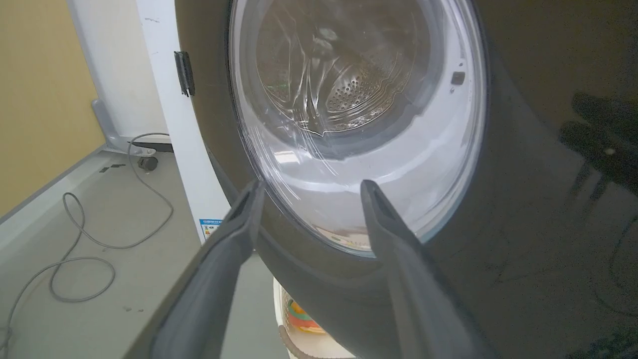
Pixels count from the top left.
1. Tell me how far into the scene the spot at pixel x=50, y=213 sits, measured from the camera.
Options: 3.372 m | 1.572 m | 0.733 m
0.733 m
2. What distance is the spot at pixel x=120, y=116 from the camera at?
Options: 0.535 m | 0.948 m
0.948 m
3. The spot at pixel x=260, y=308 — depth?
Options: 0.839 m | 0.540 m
0.540 m
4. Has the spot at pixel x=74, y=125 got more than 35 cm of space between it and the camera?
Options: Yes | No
Yes
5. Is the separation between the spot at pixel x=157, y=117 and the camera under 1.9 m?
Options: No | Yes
Yes
